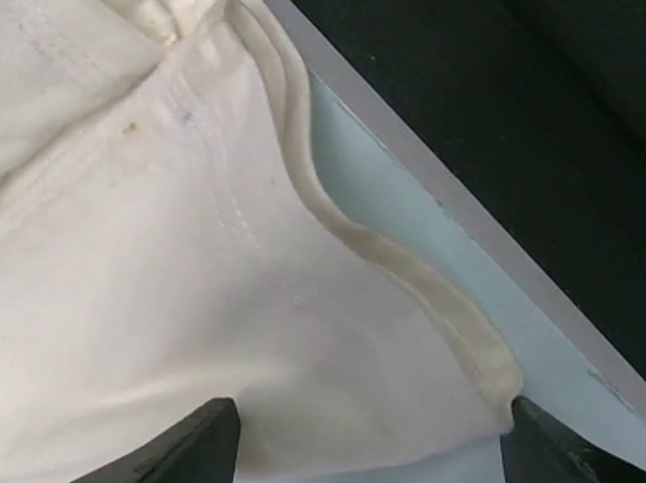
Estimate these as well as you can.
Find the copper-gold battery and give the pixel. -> no copper-gold battery visible
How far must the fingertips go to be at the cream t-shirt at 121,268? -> 6.6 cm
